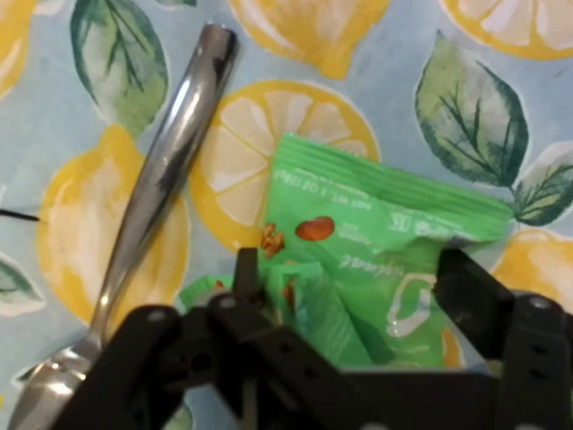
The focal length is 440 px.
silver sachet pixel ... not in this picture
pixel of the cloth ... (382, 101)
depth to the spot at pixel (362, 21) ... 167 mm
